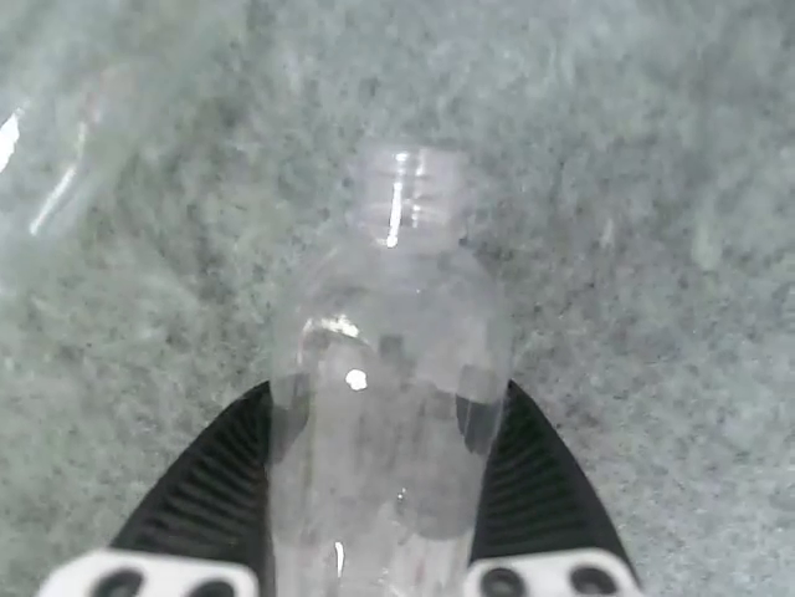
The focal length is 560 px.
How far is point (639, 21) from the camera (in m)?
0.117
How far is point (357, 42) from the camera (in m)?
0.113
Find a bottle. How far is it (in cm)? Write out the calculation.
Location: (393, 326)
Opposite edges: (274, 368), (508, 375)
Apparent span = sqrt((508 - 274)**2 + (375 - 368)**2) = 234 px
Physical span ~ 5.4 cm
Distance from the camera = focal length * physical span / apparent span = 560 * 5.4 / 234 = 12.9 cm
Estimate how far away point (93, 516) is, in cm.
14.2
